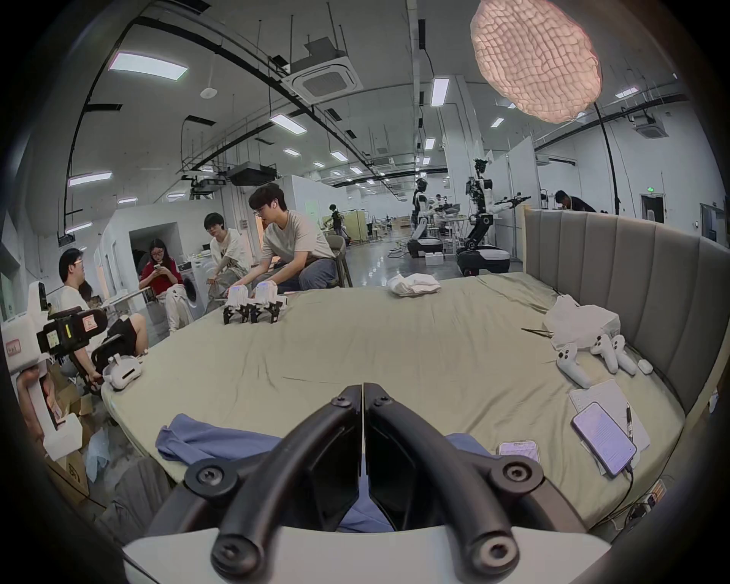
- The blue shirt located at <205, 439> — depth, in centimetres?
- 30.7 cm
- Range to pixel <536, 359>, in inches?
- 16.4 in
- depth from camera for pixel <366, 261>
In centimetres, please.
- 465.5 cm
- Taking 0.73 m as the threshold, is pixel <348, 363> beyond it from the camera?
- no
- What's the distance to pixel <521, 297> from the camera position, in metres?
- 0.737 m
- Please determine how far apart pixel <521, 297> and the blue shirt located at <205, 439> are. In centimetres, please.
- 111.4 cm
